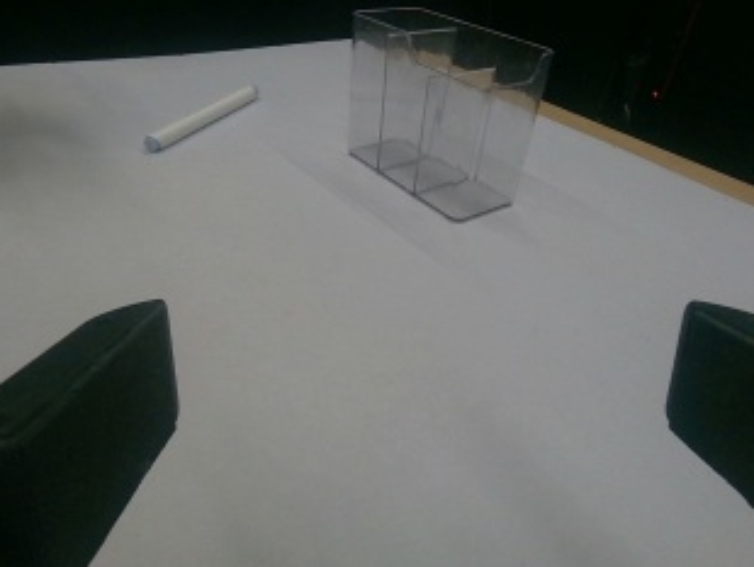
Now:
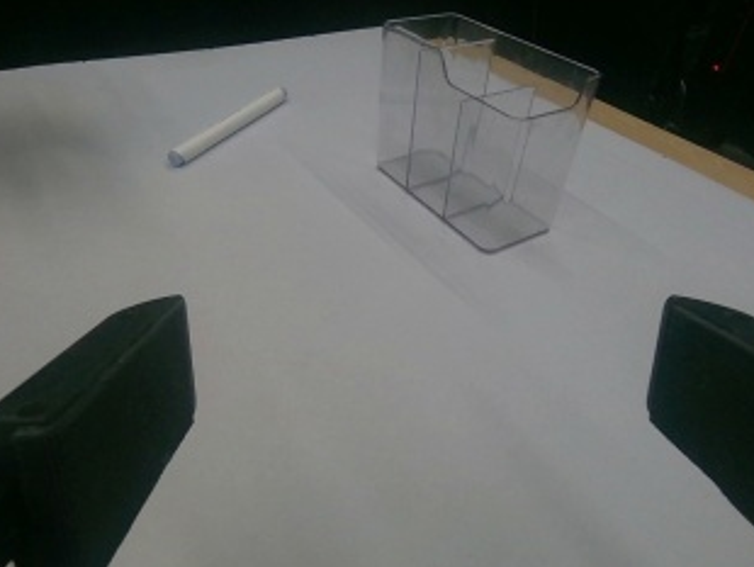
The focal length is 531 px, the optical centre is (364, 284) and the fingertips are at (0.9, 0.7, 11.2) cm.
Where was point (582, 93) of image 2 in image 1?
[536, 71]
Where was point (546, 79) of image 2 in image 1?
[503, 61]
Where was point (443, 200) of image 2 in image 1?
[413, 179]
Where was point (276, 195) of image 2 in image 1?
[253, 177]
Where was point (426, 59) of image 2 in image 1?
[393, 43]
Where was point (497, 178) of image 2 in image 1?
[462, 161]
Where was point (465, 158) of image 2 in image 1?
[432, 142]
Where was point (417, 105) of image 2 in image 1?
[385, 90]
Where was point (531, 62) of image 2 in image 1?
[489, 47]
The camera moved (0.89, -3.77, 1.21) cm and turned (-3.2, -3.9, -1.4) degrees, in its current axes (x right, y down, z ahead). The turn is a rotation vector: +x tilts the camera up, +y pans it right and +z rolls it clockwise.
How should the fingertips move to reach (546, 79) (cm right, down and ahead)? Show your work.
In image 1: (503, 61)
Lens distortion: small
Without the rotation = (503, 61) rotated by (3.2, 3.9, 1.4) degrees = (553, 24)
Disparity in y = 24 − 79 = -55 px
Pixels from centre = 24 − 284 = -260 px
Depth = (focal length × move down − pixels from centre × move ahead) / disparity = (531 × (-3.77) − (-260) × 1.21) / (-55) = (-2001.87 − (-314.6)) / (-55) = -1687.27 / (-55) = 30.7 cm
Right of the camera = (x − centre x) × depth / focal length = (546 − 364) × 30.7 / 531 = 10.5 cm
Down from the camera = (y − centre y) × depth / focal length = (79 − 284) × 30.7 / 531 = -11.9 cm
Offset = (right, down, depth) − fingertips = (10.5, -11.9, 30.7) − (0.9, 0.7, 11.2) = (9.6, -12.6, 19.5) cm
Between the fingers? no
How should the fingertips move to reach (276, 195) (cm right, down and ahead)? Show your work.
In image 1: (253, 177)
Lens distortion: small
Without the rotation = (253, 177) rotated by (3.2, 3.9, 1.4) degrees = (292, 145)
Disparity in y = 145 − 195 = -50 px
Pixels from centre = 145 − 284 = -139 px
Depth = (focal length × move down − pixels from centre × move ahead) / disparity = (531 × (-3.77) − (-139) × 1.21) / (-50) = (-2001.87 − (-168.19)) / (-50) = -1833.68 / (-50) = 36.7 cm
Right of the camera = (x − centre x) × depth / focal length = (276 − 364) × 36.7 / 531 = -6.1 cm
Down from the camera = (y − centre y) × depth / focal length = (195 − 284) × 36.7 / 531 = -6.2 cm
Offset = (right, down, depth) − fingertips = (-6.1, -6.2, 36.7) − (0.9, 0.7, 11.2) = (-7.0, -6.9, 25.5) cm
Between the fingers? no
